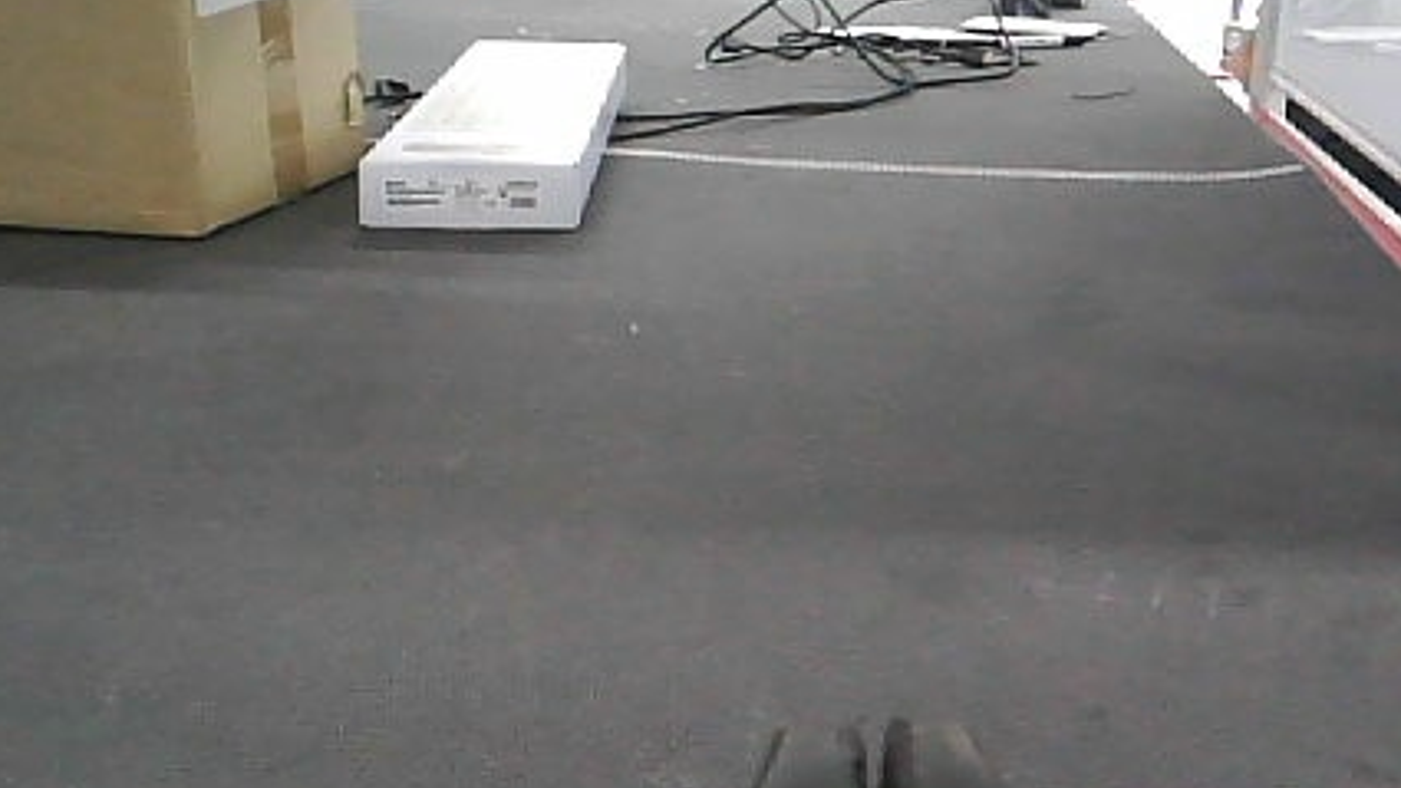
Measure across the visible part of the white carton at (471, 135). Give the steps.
Actual span ≈ 14.7 cm
Edge pixels: (390, 135), (608, 135)
Span in the image = 608 − 390 = 218 px
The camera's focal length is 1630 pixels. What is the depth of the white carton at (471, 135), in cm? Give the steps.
Depth = focal length × actual span / span in the image = 1630 × 14.7 / 218 = 109.9 cm
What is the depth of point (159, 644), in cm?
52.0
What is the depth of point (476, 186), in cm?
104.5
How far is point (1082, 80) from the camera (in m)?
1.76
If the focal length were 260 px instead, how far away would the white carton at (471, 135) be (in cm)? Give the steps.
Depth = focal length × actual span / span in the image = 260 × 14.7 / 218 = 17.5 cm
